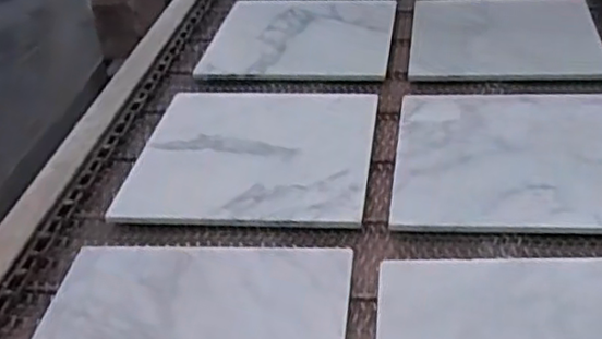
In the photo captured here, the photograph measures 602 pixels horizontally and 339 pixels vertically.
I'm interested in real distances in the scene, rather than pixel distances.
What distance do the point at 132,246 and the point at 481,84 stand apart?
56.8 cm

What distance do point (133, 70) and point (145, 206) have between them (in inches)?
15.69

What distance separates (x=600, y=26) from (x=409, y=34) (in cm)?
31.0

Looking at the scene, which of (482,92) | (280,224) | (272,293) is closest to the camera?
(272,293)

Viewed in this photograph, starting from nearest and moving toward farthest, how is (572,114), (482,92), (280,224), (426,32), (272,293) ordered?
(272,293)
(280,224)
(572,114)
(482,92)
(426,32)

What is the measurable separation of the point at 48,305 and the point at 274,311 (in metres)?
0.24

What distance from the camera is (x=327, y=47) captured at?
123.7cm

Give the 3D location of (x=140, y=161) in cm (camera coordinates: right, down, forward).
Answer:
(-20.6, -1.0, 100.0)

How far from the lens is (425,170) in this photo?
92.2 cm

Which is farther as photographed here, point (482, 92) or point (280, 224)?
point (482, 92)

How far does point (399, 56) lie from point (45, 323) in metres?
0.68

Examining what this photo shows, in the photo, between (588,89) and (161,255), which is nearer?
(161,255)

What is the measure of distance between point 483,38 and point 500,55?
0.192ft

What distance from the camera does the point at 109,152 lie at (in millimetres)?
1042

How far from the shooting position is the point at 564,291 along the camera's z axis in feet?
2.38

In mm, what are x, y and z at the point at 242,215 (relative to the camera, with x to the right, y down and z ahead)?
(-67, 53, 895)

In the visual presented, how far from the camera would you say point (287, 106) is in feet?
3.58

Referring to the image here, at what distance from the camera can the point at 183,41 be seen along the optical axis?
130.3cm

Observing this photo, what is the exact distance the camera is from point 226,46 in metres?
1.27

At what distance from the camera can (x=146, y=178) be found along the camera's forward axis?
0.96 meters

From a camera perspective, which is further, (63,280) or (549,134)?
(549,134)

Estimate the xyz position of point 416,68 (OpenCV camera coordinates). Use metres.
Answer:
(0.178, -0.157, 1.169)

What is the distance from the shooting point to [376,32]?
4.171 ft
